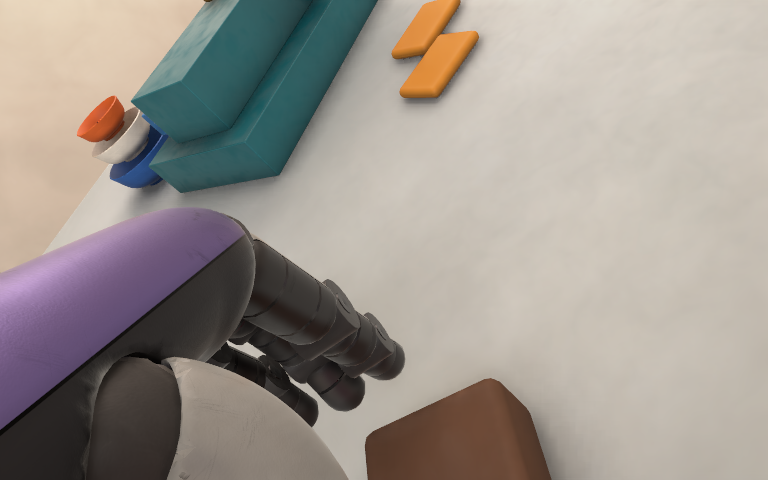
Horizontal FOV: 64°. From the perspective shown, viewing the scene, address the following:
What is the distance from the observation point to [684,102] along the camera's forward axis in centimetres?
43.5

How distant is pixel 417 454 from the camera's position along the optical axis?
328 millimetres

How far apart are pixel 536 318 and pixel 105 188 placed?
0.924m

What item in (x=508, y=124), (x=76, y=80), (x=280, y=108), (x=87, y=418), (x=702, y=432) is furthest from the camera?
(x=76, y=80)

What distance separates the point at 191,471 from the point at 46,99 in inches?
100.66

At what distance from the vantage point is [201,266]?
16.8 centimetres

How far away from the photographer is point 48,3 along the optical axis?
2315 mm

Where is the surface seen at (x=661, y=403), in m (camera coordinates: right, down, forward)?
(0.144, 0.085, 0.321)

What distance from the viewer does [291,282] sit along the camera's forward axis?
241 mm

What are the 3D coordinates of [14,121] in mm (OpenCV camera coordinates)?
(-1320, -423, 2210)

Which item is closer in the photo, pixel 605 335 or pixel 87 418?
pixel 87 418

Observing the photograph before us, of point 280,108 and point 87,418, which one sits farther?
point 280,108

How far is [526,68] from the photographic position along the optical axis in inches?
22.43

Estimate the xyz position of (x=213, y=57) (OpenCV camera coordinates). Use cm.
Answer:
(-20.0, -21.5, 72.7)

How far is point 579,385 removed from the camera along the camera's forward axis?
13.92 inches

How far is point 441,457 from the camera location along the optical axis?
1.046ft

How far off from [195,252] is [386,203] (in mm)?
406

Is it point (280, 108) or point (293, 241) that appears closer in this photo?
point (293, 241)

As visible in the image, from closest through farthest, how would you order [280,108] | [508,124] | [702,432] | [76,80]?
[702,432] < [508,124] < [280,108] < [76,80]

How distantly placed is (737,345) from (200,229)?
0.908 ft

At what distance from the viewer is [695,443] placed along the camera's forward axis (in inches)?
11.84

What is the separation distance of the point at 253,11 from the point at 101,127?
28.7 centimetres

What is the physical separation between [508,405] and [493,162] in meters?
0.247
